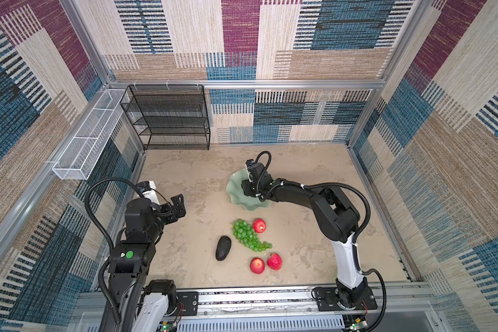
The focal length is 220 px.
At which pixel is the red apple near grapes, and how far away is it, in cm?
(259, 225), 88.0 cm
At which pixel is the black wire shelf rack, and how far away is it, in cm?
(164, 117), 112.2 cm
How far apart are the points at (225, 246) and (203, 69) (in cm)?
73.0
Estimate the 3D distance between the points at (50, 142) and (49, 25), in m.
0.355
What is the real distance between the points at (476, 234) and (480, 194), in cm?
11.6
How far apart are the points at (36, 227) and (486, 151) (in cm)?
124.8
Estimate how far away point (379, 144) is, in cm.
102.2
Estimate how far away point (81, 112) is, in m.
0.803
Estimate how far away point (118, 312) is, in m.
0.423
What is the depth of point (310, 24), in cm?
79.7
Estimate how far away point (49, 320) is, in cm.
64.9
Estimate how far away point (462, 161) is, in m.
0.642
